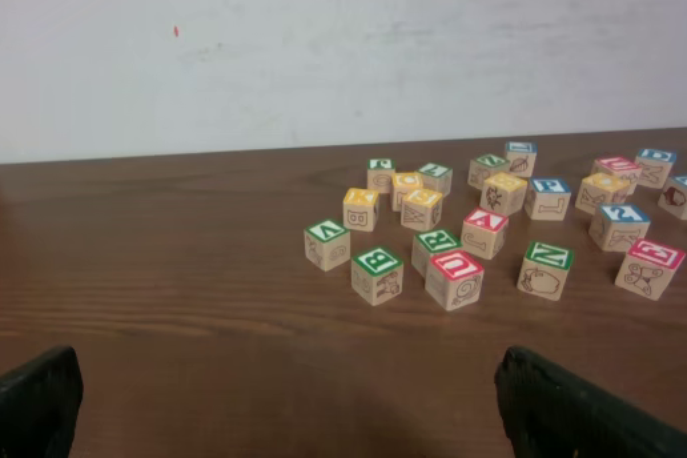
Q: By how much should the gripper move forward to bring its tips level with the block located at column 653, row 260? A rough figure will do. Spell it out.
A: Nineteen centimetres
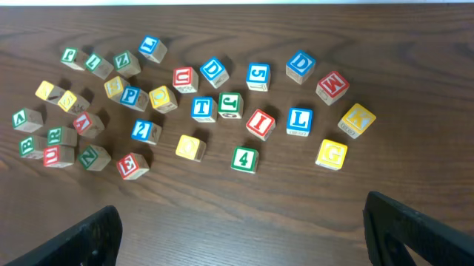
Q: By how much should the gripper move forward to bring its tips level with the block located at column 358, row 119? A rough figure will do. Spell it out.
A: Twenty-one centimetres
